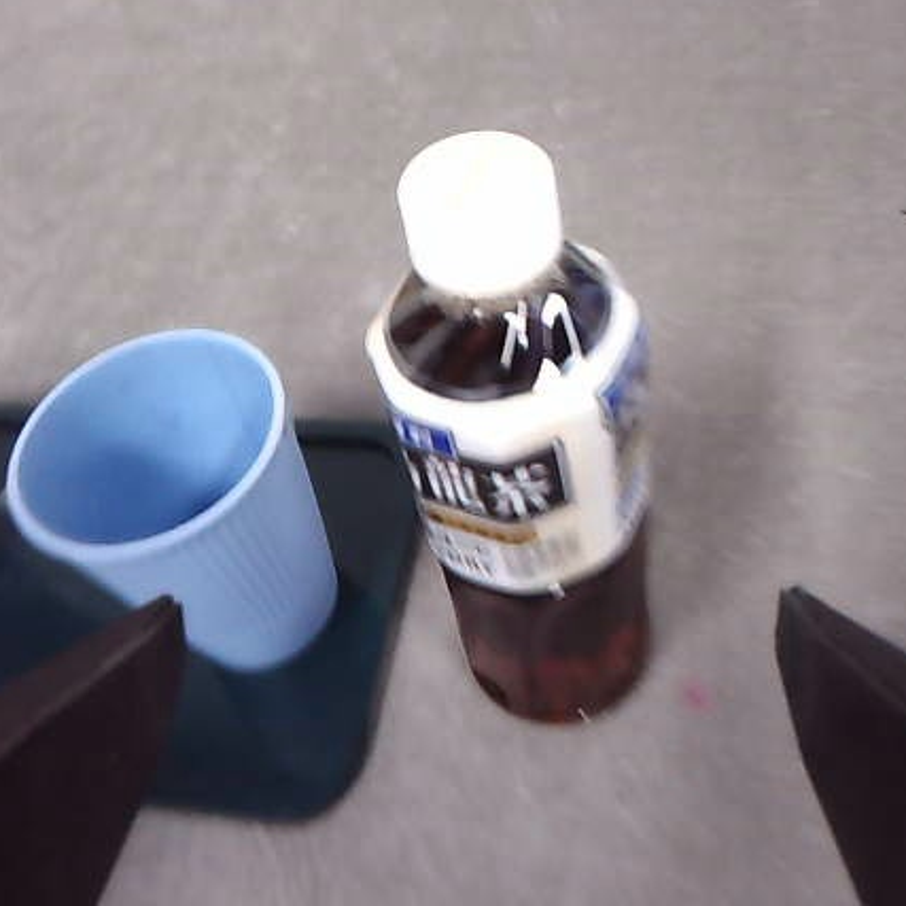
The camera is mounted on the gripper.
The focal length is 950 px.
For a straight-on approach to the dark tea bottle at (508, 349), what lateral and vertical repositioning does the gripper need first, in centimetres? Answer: Right: 0.5 cm, up: 1.1 cm.
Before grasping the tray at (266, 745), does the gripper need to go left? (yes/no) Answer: Yes.
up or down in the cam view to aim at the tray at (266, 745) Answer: Down.
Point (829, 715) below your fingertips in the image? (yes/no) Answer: Yes.
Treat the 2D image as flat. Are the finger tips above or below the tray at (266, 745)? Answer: Above.
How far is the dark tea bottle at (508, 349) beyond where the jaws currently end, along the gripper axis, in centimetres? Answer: ~7.8 cm.
